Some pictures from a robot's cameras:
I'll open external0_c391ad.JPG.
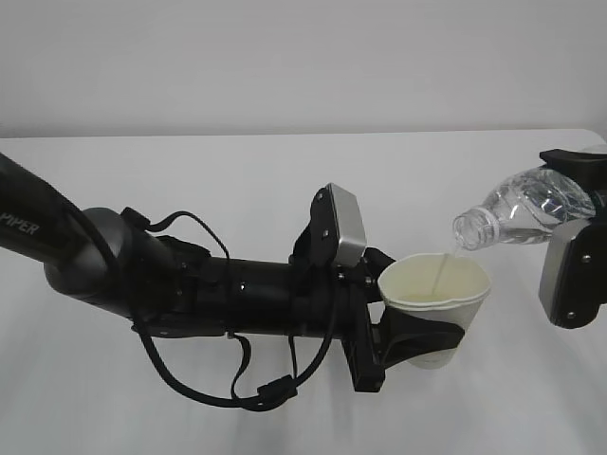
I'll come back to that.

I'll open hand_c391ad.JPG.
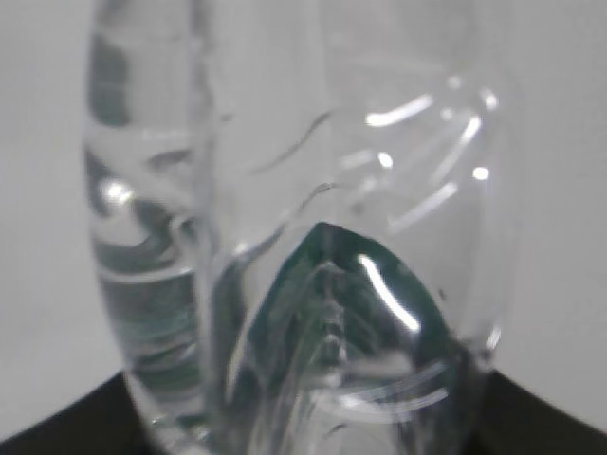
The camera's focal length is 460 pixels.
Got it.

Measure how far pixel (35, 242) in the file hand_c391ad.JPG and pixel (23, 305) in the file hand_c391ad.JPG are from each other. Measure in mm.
37 millimeters
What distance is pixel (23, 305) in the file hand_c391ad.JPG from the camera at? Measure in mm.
It's roughly 270 millimeters from the lens.
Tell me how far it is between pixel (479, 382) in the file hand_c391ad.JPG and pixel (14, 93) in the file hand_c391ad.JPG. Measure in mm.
Looks like 275 millimeters.
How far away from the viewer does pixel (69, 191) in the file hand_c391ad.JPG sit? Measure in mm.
About 303 millimeters.
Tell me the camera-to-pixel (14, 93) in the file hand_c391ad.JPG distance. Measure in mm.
Maybe 257 millimeters.
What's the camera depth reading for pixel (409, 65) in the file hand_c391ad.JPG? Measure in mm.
Estimated at 319 millimeters.
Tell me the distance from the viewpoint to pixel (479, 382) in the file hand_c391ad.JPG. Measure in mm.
The depth is 79 millimeters.
